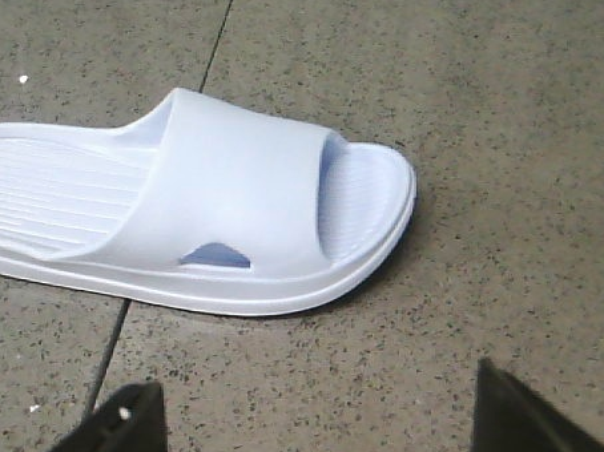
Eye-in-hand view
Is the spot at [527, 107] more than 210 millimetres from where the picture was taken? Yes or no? yes
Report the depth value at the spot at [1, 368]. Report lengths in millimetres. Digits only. 278
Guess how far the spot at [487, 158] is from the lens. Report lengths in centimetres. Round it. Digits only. 37
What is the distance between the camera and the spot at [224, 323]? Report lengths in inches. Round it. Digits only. 12
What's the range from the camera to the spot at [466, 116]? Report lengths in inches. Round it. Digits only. 16
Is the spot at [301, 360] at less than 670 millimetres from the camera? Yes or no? yes
